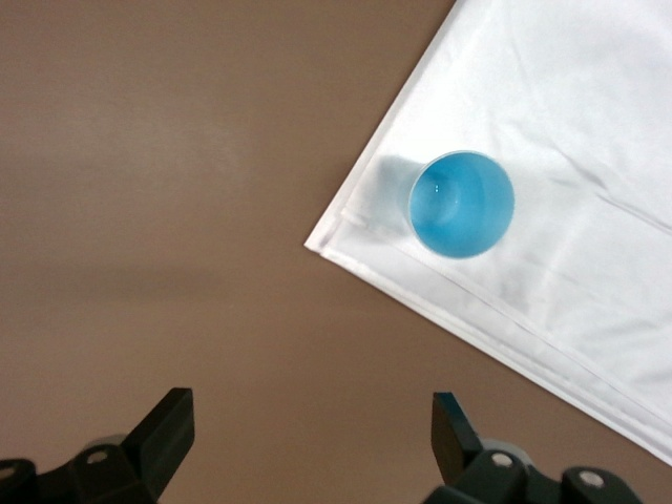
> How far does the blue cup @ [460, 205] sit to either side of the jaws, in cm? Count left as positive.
-11.7
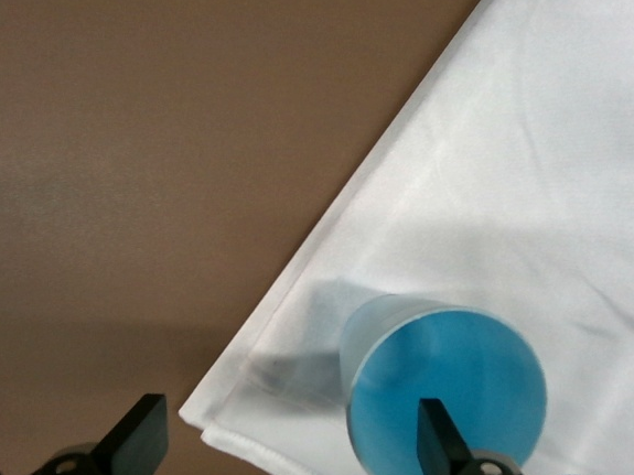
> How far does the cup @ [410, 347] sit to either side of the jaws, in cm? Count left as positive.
-6.0
